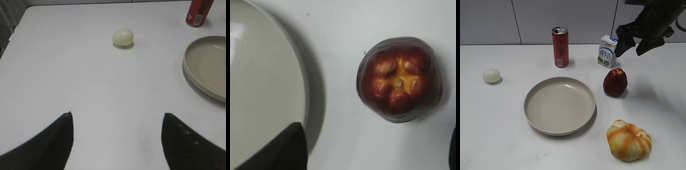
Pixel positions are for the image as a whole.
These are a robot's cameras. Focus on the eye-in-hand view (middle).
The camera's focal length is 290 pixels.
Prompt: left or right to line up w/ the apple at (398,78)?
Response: Right, judging by the image.

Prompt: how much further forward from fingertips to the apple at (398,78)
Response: Something like 8 centimeters.

